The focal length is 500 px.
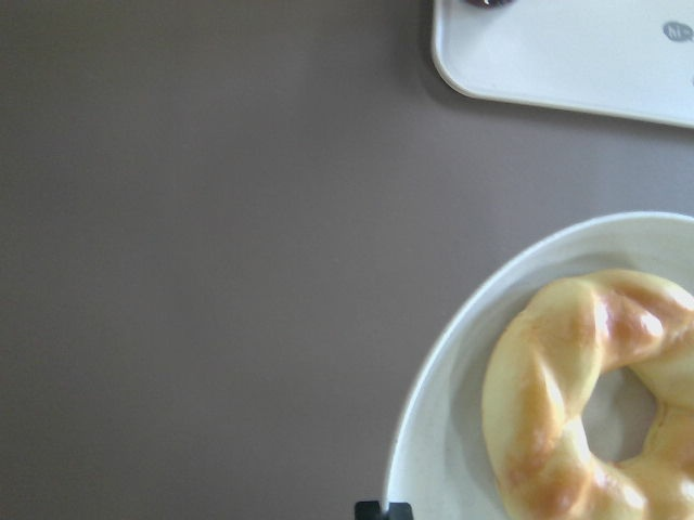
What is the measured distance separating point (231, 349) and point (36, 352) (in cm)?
9.8

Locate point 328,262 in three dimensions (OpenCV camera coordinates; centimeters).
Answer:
(-1.1, 0.0, 29.4)

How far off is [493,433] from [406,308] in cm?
13.9

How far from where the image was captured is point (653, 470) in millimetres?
170

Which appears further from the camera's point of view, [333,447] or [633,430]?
[333,447]

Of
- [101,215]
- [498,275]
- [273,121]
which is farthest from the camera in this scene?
[273,121]

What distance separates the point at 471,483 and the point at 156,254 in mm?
193

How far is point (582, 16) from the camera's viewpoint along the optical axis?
37.8 cm

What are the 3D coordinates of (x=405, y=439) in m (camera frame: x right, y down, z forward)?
(0.020, 0.060, 0.172)

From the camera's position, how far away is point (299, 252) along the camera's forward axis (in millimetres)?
290

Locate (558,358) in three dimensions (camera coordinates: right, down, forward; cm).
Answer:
(6.8, 3.1, 16.2)

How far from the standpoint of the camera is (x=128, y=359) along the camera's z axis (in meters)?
0.265

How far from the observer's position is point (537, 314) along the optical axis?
0.577 feet

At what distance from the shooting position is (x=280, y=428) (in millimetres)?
282

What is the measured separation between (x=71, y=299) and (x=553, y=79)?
34.6cm

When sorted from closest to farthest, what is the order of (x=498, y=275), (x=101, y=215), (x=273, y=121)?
(x=498, y=275) < (x=101, y=215) < (x=273, y=121)

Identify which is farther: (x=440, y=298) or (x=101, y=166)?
(x=440, y=298)

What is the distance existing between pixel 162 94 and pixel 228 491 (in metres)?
0.227

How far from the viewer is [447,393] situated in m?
0.180

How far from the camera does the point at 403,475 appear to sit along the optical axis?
0.562ft

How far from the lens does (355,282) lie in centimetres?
29.7

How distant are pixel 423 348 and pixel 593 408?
13.0 cm
